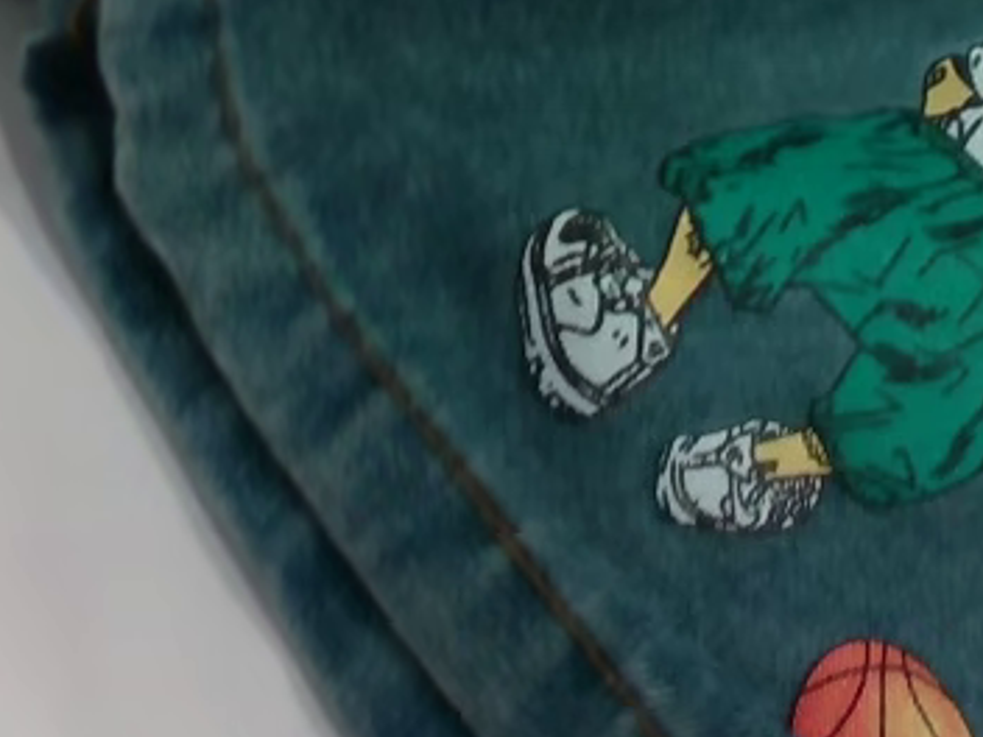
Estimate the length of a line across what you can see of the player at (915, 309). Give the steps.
Real size: about 5.5 cm
Edge pixels: (849, 119), (973, 472)
Size in pixels = sqrt((973 - 849)^2 + (472 - 119)^2) = 374 px
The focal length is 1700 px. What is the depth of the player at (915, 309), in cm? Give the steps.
Distance = focal length * real size / size in pixels = 1700 * 5.5 / 374 = 25.0 cm
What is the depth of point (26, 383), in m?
0.183
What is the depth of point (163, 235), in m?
0.193
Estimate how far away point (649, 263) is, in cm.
22.7
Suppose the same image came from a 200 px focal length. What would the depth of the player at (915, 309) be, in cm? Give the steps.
Distance = focal length * real size / size in pixels = 200 * 5.5 / 374 = 2.9 cm
